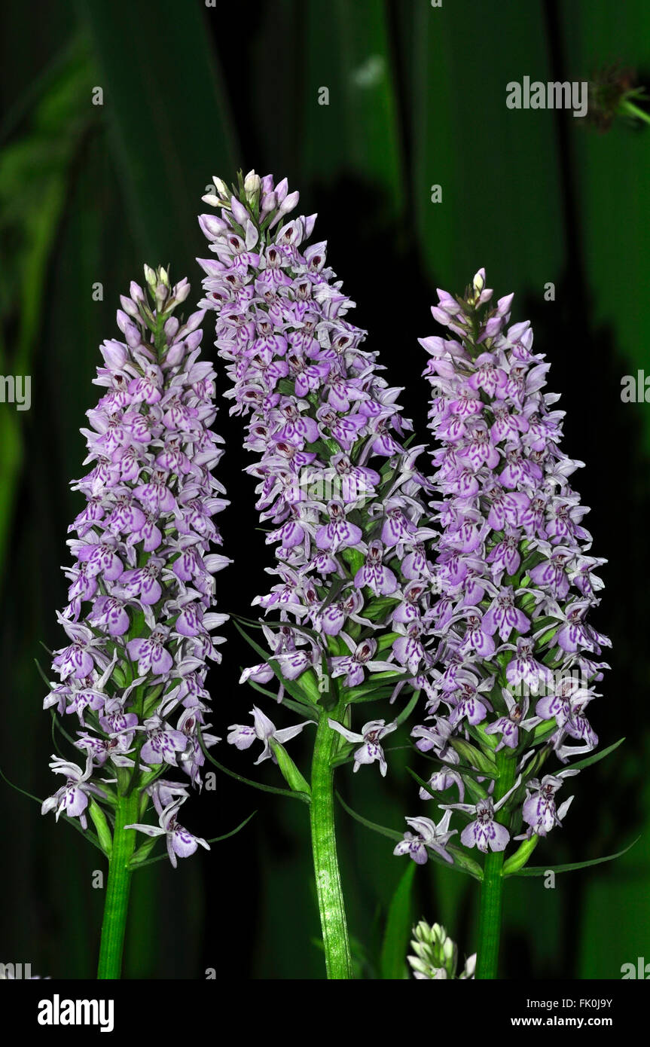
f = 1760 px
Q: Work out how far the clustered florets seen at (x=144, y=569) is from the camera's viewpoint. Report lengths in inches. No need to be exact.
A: About 16 in.
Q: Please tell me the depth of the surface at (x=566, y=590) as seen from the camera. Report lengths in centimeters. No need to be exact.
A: About 40 cm.
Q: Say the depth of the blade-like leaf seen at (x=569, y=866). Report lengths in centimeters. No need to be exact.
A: About 40 cm.
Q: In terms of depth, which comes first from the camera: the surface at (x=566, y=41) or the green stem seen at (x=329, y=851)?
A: The green stem seen at (x=329, y=851).
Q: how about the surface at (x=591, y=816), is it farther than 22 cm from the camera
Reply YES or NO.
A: YES.
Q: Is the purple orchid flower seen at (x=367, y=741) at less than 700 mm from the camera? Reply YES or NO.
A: YES.
